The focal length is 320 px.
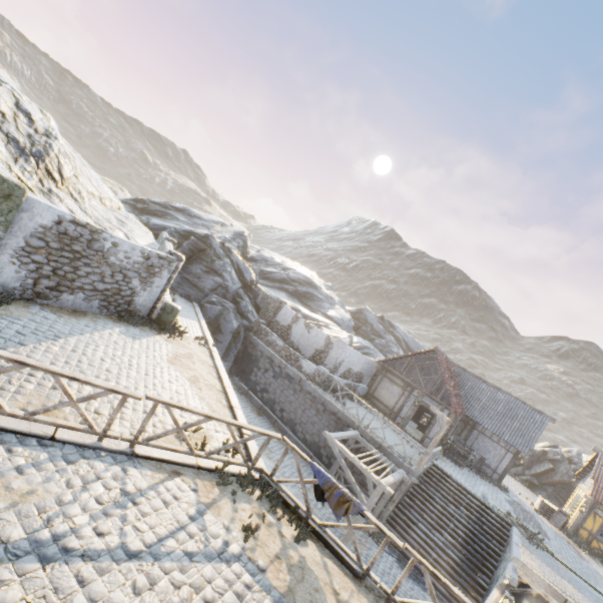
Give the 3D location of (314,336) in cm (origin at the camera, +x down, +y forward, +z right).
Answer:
(239, 2174, 86)

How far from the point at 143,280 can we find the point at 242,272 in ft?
41.2

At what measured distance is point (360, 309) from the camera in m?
44.2

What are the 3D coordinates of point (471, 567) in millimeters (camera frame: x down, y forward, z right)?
(11956, 14007, 7620)

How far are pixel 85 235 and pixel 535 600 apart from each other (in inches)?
821

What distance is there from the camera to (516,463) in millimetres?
29868

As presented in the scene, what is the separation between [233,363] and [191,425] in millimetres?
15585

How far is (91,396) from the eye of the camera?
601 centimetres

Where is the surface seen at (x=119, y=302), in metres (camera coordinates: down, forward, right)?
(0.04, 12.45, -7.01)

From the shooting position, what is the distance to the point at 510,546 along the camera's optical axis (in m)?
13.7

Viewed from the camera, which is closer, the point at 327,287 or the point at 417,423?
the point at 417,423

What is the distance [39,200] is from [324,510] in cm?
1558

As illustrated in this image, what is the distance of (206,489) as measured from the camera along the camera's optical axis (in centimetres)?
675

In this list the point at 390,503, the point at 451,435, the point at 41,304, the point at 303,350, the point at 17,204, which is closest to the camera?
the point at 17,204

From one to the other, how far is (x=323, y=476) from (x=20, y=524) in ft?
18.0

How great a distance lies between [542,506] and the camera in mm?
21553

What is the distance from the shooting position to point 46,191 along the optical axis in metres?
14.0

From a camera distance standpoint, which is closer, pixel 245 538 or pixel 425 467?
pixel 245 538

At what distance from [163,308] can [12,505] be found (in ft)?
32.4

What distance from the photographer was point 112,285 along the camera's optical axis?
39.1 feet

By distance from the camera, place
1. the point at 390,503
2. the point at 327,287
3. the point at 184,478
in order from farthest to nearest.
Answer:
the point at 327,287 → the point at 390,503 → the point at 184,478

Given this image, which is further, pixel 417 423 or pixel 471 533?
pixel 417 423

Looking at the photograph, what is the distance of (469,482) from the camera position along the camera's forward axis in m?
18.7
